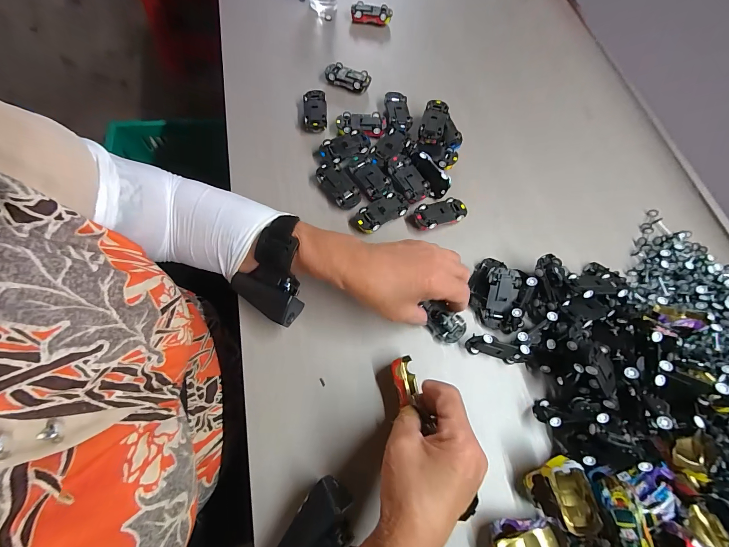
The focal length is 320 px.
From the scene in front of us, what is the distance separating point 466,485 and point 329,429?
13.0cm

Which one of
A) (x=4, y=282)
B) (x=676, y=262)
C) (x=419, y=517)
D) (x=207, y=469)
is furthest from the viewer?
(x=676, y=262)

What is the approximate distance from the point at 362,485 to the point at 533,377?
20.5 centimetres

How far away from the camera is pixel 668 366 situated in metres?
0.285

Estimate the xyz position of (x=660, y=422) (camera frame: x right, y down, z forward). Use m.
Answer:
(0.245, 0.123, 0.263)

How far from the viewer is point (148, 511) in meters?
0.201

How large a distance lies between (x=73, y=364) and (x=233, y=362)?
0.753 ft

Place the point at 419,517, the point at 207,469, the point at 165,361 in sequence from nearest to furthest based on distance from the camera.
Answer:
the point at 419,517
the point at 165,361
the point at 207,469

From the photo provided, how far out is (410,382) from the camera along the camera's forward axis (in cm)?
31.6

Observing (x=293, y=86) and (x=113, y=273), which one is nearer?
(x=113, y=273)

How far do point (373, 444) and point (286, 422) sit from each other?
8.4cm

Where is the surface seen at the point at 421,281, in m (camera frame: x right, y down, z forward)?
(0.048, 0.007, 0.269)

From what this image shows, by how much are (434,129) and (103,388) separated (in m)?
0.413

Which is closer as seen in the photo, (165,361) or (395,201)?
(165,361)

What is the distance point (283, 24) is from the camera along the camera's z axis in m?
0.500

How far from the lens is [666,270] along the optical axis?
37.9 centimetres

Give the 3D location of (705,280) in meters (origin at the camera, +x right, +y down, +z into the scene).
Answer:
(0.397, 0.008, 0.369)

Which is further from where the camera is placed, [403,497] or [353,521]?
[353,521]

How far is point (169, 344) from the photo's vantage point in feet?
0.841

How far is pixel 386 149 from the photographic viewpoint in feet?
1.331

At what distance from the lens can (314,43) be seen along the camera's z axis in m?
0.481

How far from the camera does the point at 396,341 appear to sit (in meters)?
0.336

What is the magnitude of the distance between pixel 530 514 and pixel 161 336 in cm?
35.7
